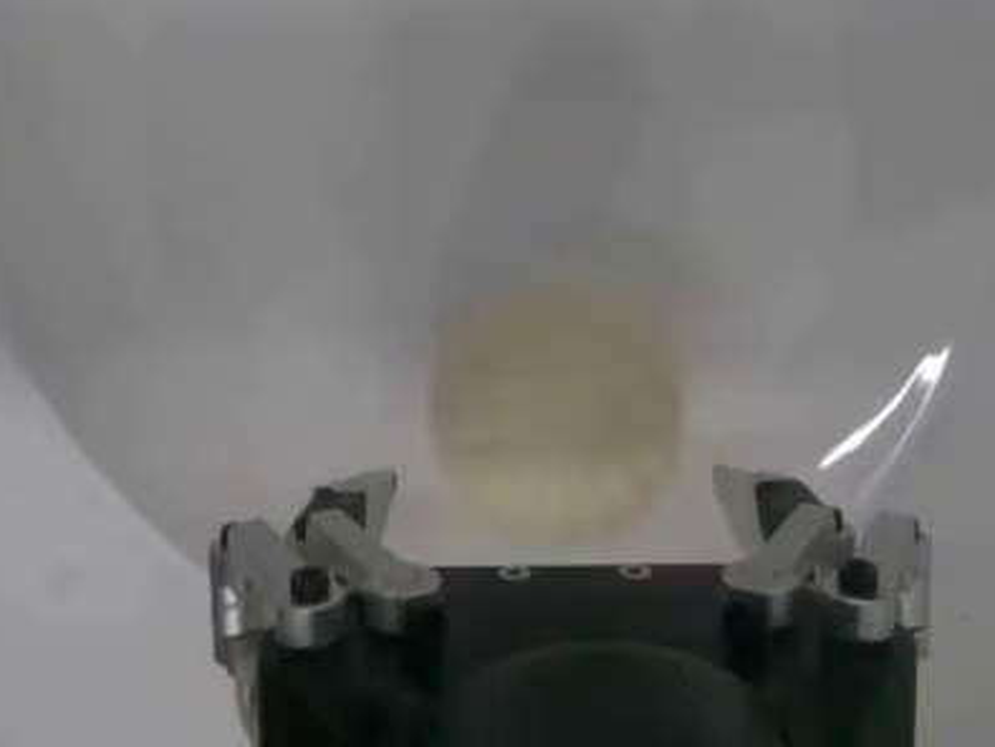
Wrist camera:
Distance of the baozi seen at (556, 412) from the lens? 27 cm
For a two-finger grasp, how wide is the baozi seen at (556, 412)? 8 cm
